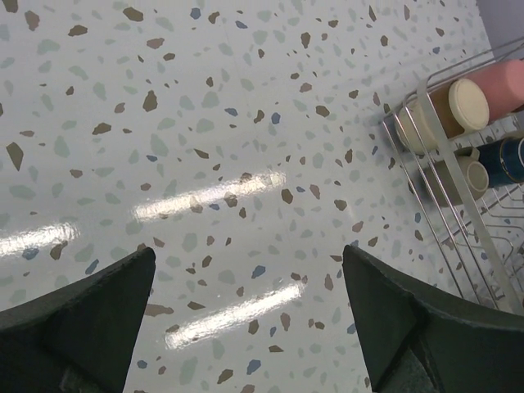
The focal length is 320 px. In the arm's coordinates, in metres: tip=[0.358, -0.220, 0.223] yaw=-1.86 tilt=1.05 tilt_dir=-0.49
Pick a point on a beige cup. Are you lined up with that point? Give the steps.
Beige cup: pixel (473, 171)
Spot straight below the gripper: (192, 253)
Gap right in the picture: about 0.338 m
Gap up in the picture: about 0.105 m
Picture right, in the arm's axes = (cos(yaw), sin(yaw)) = (cos(-1.86), sin(-1.86)) = (-0.285, -0.958)
Picture up, in the arm's axes = (-sin(yaw), cos(yaw)) = (0.958, -0.285)
Move = gap right * picture right + gap up * picture up = 0.338 * (-0.285, -0.958) + 0.105 * (0.958, -0.285) = (0.004, -0.354) m
New position = tip + move = (0.358, -0.220) + (0.004, -0.354) = (0.362, -0.574) m
Length of the move = sqrt(0.004^2 + (-0.354)^2) = 0.354 m
Lined up (within 0.02 m)? 0.354 >= 0.02, so no
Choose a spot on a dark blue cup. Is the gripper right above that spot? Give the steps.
Dark blue cup: pixel (501, 159)
Spot straight below the gripper: (192, 253)
Gap right in the picture: about 0.382 m
Gap up in the picture: about 0.123 m
Picture right, in the arm's axes = (cos(yaw), sin(yaw)) = (cos(-1.86), sin(-1.86)) = (-0.285, -0.958)
Picture up, in the arm's axes = (-sin(yaw), cos(yaw)) = (0.958, -0.285)
Move = gap right * picture right + gap up * picture up = 0.382 * (-0.285, -0.958) + 0.123 * (0.958, -0.285) = (0.009, -0.401) m
New position = tip + move = (0.358, -0.220) + (0.009, -0.401) = (0.367, -0.621) m
Length of the move = sqrt(0.009^2 + (-0.401)^2) = 0.401 m
Lined up (within 0.02 m)? 0.401 >= 0.02, so no
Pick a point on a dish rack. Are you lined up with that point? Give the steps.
Dish rack: pixel (477, 233)
Spot straight below the gripper: (192, 253)
Gap right in the picture: about 0.309 m
Gap up in the picture: about 0.023 m
Picture right, in the arm's axes = (cos(yaw), sin(yaw)) = (cos(-1.86), sin(-1.86)) = (-0.285, -0.958)
Picture up, in the arm's axes = (-sin(yaw), cos(yaw)) = (0.958, -0.285)
Move = gap right * picture right + gap up * picture up = 0.309 * (-0.285, -0.958) + 0.023 * (0.958, -0.285) = (-0.066, -0.303) m
New position = tip + move = (0.358, -0.220) + (-0.066, -0.303) = (0.292, -0.523) m
Length of the move = sqrt((-0.066)^2 + (-0.303)^2) = 0.310 m
Lined up (within 0.02 m)? 0.310 >= 0.02, so no
